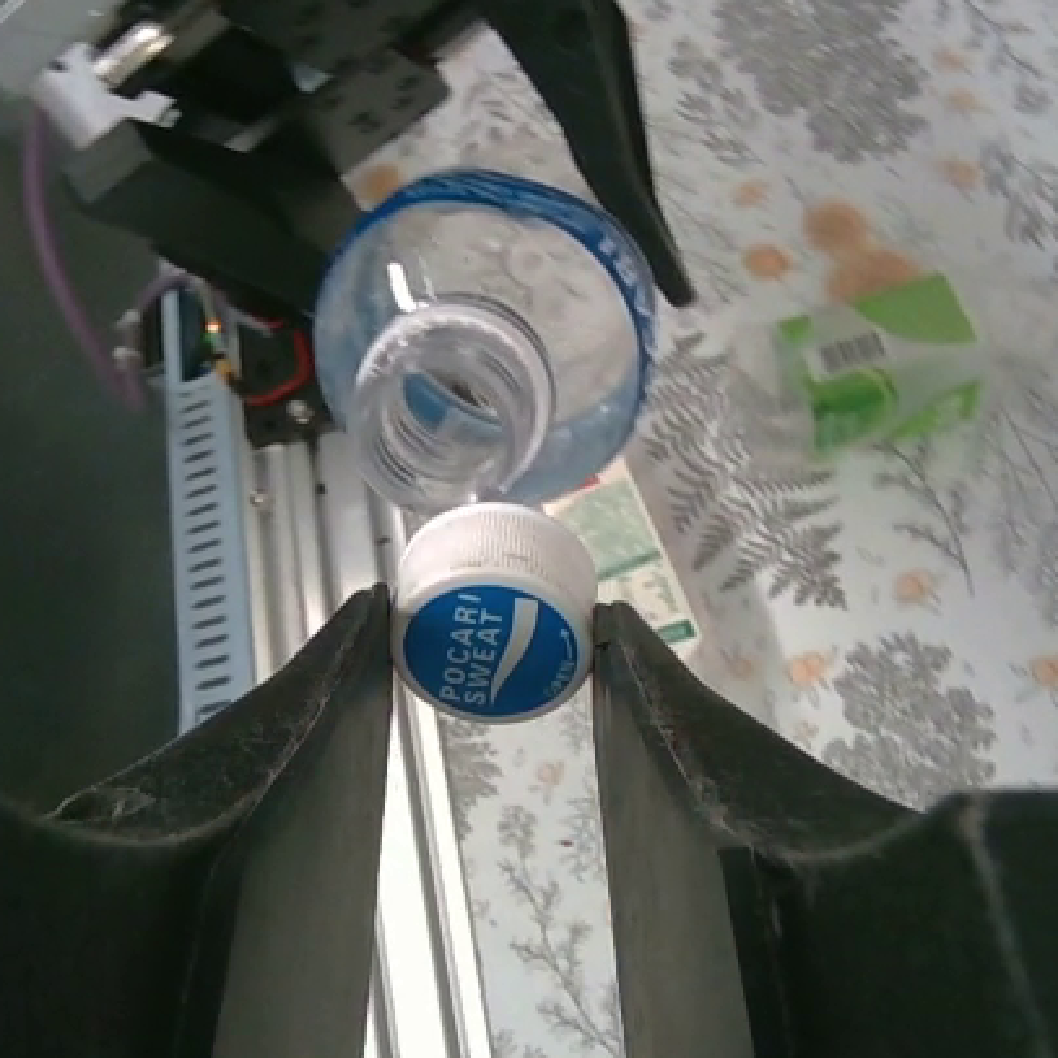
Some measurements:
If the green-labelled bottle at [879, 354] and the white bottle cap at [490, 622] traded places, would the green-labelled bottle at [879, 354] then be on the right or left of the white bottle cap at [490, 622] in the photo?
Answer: Left.
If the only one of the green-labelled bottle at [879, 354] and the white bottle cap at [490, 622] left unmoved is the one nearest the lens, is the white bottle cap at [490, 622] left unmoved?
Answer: Yes.
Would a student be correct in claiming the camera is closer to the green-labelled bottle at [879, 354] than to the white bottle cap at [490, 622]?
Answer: No.
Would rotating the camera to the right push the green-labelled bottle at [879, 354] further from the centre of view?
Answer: No.
